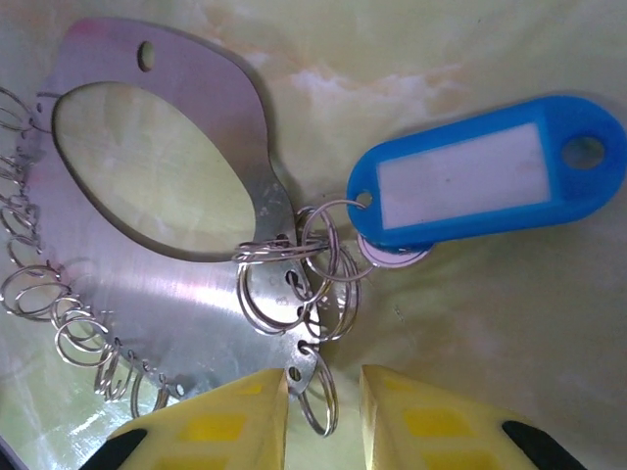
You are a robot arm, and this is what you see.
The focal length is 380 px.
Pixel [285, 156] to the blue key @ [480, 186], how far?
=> About 4.9 cm.
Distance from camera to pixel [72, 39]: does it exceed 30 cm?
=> No.
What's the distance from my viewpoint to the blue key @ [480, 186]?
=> About 7.0 cm.
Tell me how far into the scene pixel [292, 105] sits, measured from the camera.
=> About 9.5 cm.
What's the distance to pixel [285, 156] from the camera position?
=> About 9.9 cm.
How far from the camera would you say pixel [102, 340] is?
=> About 16.6 cm.
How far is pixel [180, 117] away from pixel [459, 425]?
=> About 10.9 cm.
